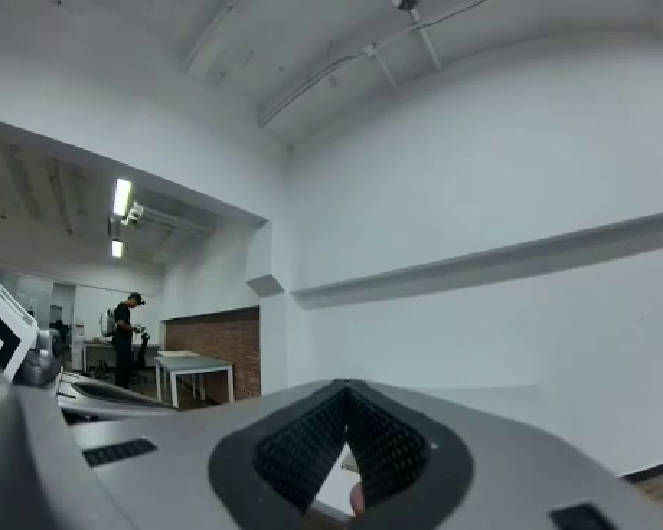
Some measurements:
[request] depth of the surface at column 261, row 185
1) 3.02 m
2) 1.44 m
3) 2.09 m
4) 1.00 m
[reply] 3
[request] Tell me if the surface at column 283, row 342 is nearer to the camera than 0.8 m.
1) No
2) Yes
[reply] 1
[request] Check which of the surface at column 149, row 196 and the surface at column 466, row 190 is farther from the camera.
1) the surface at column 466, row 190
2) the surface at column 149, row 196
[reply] 2
